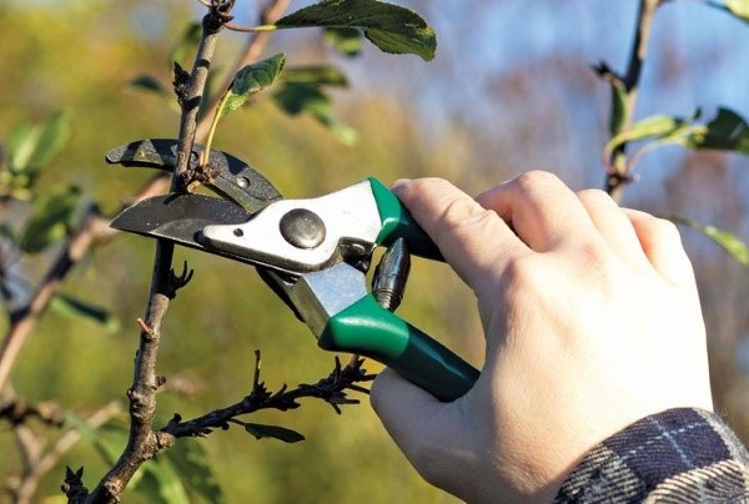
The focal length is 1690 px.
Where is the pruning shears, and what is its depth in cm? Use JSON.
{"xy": [306, 255], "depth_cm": 59.3}
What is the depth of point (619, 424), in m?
0.526
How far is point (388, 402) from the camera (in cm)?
56.9
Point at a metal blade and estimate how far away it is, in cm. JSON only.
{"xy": [217, 169], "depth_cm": 58.3}
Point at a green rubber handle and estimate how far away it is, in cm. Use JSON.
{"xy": [398, 348], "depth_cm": 57.2}
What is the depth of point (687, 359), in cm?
54.8
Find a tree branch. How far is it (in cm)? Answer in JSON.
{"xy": [272, 402], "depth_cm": 54.7}
